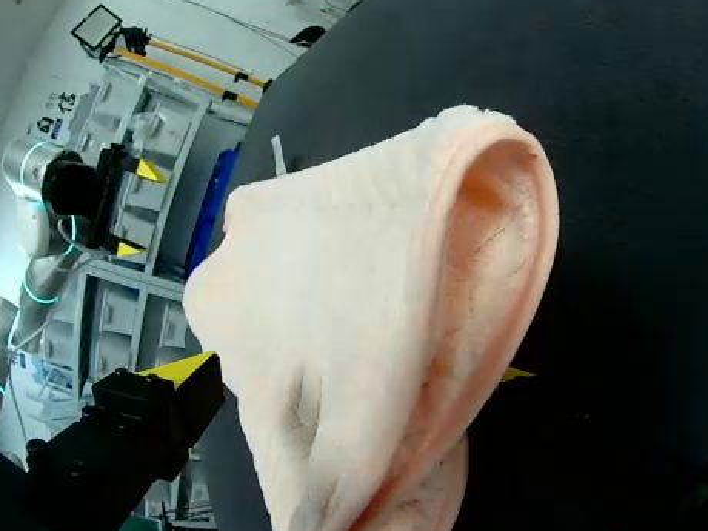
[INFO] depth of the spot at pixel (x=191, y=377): 8.2 centimeters
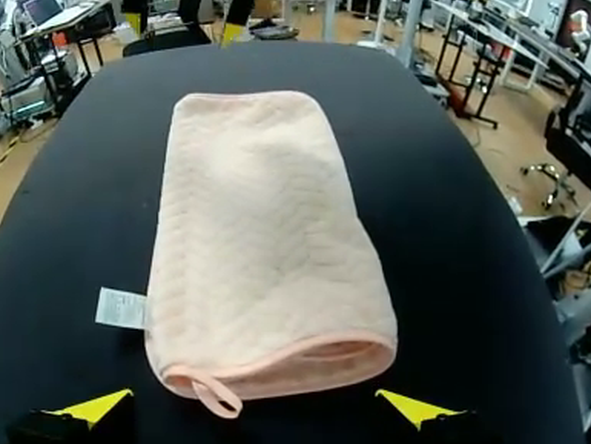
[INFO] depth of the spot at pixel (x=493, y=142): 184.2 centimeters
